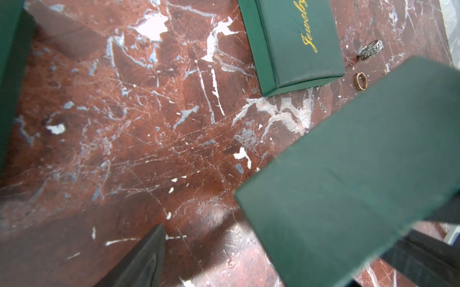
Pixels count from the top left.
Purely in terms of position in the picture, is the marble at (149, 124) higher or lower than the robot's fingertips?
Higher.
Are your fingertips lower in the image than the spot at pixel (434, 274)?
No.
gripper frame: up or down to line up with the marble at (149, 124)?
Up.
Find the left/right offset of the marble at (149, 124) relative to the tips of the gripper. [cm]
5.0 centimeters left.
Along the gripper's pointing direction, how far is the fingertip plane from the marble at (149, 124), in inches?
1.3 inches.
